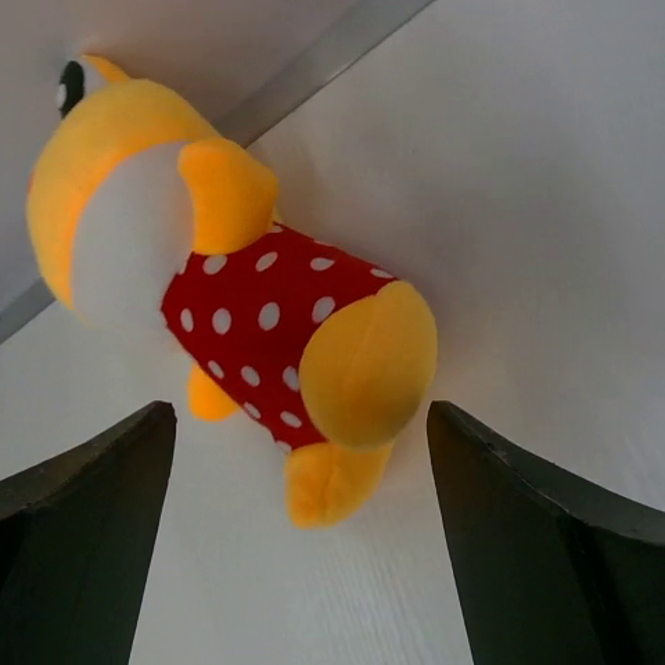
remaining stroke from the gripper tips to the toy at pixel (153,214) = 0.059 m
the toy at pixel (153,214) lateral offset from jaws = left by 0.047 m
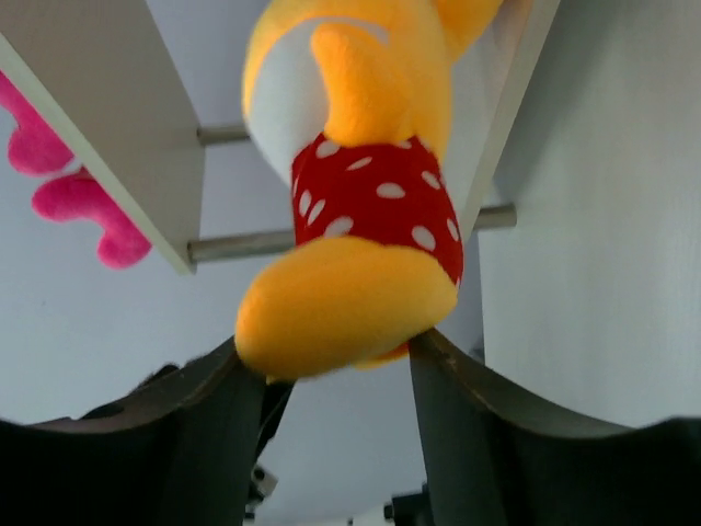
remaining stroke from the gripper tips to the toy at pixel (346,77) = 0.053 m
the toy at pixel (346,77) lateral offset from jaws = right by 0.003 m
